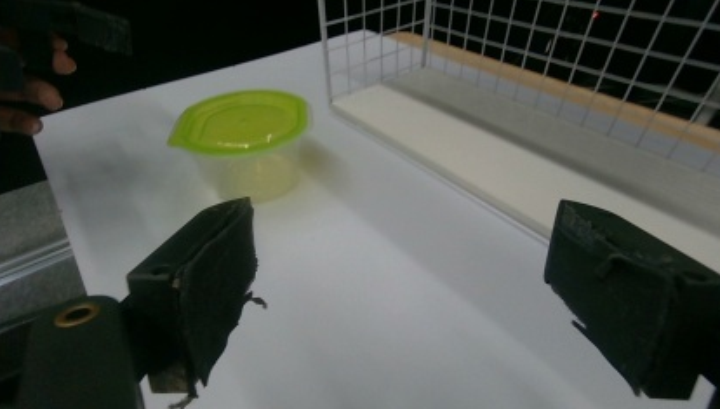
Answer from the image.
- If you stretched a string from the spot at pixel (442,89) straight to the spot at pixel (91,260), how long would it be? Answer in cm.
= 38.0
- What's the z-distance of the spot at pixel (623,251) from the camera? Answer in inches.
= 2.7
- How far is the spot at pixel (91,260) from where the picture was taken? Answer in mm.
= 275
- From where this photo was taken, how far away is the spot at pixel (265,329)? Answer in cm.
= 23.0
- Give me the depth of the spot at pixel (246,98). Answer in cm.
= 32.8
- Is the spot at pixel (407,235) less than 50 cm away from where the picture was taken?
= Yes.
